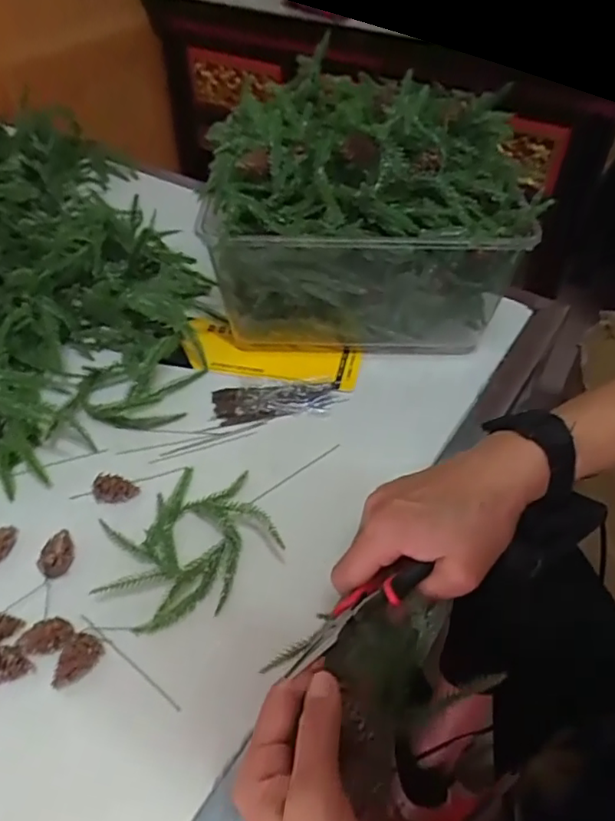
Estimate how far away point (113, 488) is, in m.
0.474
